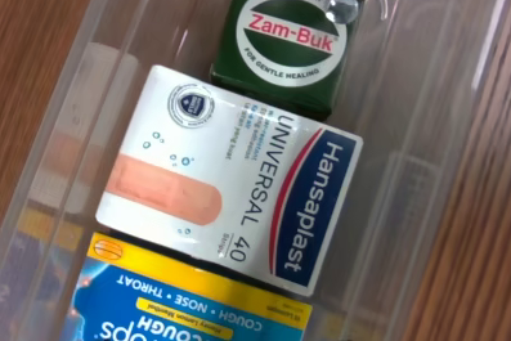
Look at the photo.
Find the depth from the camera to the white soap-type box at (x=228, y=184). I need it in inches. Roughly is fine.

8 inches.

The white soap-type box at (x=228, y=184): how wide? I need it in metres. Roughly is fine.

0.10 metres.

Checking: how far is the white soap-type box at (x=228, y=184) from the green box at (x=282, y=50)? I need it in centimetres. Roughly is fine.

7 centimetres.

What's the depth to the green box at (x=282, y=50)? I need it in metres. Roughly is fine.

0.21 metres.

